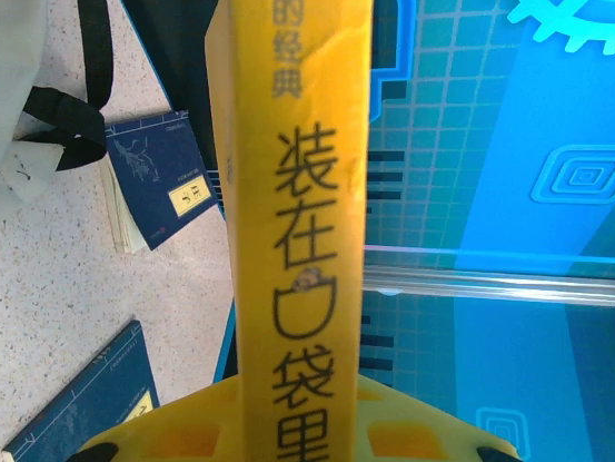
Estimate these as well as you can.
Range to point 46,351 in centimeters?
Around 35.4 cm.

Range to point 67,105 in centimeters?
Around 31.0 cm.

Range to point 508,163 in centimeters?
Around 59.1 cm.

